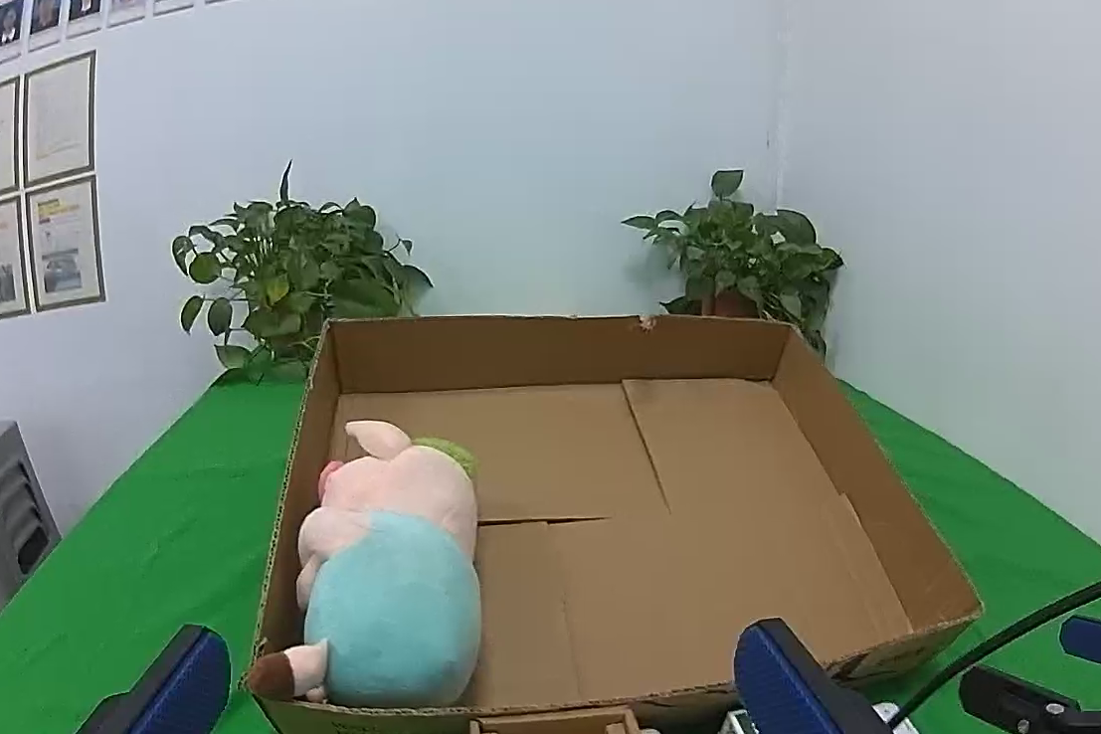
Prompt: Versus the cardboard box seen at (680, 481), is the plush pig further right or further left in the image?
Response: left

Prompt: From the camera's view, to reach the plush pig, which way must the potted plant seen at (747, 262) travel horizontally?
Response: left

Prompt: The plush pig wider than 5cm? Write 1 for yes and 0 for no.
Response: 1

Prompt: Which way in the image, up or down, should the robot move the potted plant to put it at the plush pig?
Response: down

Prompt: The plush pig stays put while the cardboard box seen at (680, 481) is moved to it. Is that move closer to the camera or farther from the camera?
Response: closer

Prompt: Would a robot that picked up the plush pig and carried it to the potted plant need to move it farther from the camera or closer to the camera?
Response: farther

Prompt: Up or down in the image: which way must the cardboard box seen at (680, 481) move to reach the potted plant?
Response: up

